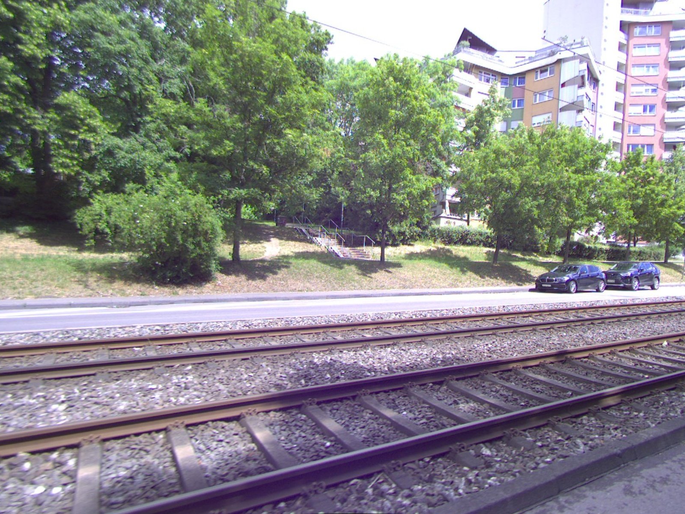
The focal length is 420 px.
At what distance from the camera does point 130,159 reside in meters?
19.4

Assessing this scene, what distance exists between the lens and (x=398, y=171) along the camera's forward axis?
22.4 m

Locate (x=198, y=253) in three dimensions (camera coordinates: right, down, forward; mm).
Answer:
(-5135, -108, 15288)

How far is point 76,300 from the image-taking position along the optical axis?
1211 centimetres

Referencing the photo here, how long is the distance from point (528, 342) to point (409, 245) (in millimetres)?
22922

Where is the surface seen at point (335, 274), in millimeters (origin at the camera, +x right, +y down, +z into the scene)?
(-292, 772, 19046)

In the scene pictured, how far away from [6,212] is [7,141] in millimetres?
4081

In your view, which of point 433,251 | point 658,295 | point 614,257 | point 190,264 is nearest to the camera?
point 190,264

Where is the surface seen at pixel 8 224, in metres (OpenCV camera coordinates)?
(-16.41, -1.54, 21.28)

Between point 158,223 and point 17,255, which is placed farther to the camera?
point 17,255

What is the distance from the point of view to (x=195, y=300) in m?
13.2

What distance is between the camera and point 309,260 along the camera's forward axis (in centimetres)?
1990

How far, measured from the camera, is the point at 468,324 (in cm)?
853

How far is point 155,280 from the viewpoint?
15.0 meters

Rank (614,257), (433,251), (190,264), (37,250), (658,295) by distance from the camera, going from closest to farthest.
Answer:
1. (190,264)
2. (658,295)
3. (37,250)
4. (433,251)
5. (614,257)

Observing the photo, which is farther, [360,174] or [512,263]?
[512,263]

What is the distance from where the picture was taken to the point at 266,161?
1646 cm

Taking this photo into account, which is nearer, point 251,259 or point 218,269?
point 218,269

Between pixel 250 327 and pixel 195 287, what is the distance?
8.18 metres

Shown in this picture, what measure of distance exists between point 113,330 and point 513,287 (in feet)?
61.9

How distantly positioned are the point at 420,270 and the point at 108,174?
50.5ft

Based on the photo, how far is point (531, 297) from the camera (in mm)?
15663

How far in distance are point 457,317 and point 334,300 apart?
4607mm
